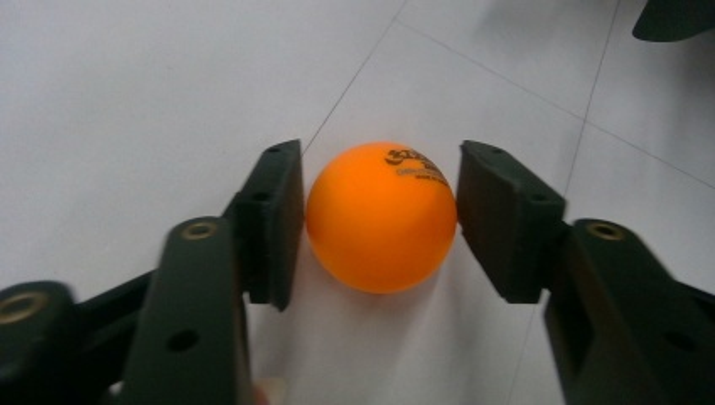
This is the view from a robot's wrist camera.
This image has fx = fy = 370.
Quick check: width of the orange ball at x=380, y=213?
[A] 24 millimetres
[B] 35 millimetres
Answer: B
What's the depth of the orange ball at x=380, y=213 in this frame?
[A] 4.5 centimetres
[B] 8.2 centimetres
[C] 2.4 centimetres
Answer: B
